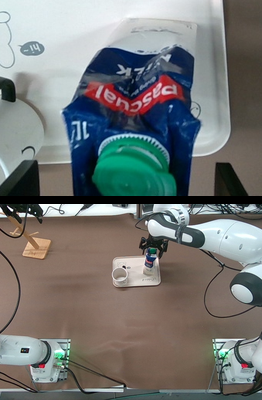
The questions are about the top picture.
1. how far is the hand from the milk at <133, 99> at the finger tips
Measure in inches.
1.7 in.
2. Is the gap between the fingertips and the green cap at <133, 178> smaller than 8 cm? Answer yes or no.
Yes.
